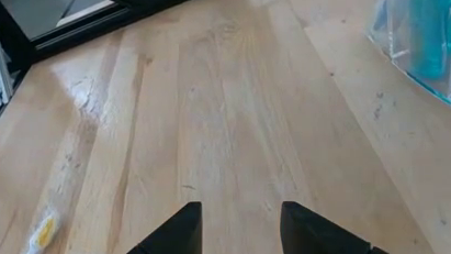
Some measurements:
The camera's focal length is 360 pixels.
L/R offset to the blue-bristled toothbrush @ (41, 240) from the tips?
14.0 centimetres to the left
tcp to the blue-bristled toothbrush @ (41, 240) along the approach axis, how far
Approx. 14.0 centimetres
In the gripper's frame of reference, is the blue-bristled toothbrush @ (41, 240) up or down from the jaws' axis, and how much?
10.4 centimetres down
